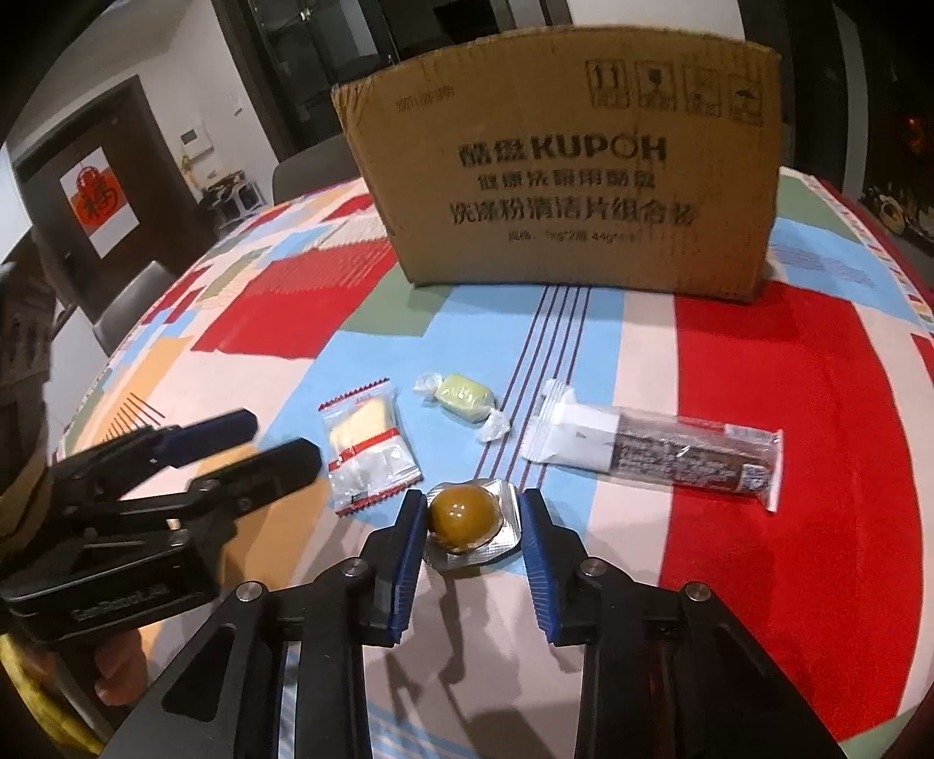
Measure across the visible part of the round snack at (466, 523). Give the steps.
Real size ≈ 2.4 cm
Opposite edges: (452, 485), (476, 547)
Size in pixels = √((476 - 452)² + (547 - 485)²) = 66 px
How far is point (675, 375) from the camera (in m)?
0.150
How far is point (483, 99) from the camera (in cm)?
12.4
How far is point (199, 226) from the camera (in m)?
1.521
